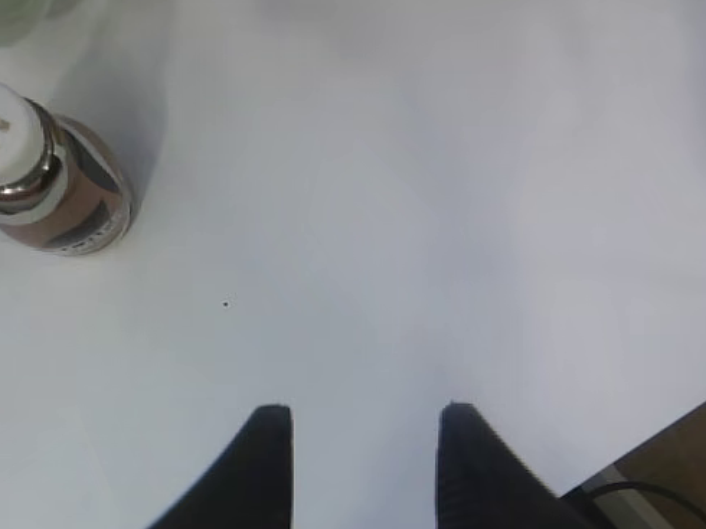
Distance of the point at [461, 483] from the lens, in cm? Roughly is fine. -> Roughly 10 centimetres.
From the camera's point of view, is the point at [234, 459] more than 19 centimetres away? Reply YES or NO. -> NO.
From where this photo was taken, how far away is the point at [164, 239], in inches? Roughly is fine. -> Roughly 15 inches.
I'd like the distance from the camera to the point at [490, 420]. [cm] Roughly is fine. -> Roughly 42 centimetres.
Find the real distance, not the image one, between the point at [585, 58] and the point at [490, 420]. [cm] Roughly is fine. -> Roughly 23 centimetres.
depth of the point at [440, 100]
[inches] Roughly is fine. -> Roughly 17 inches.
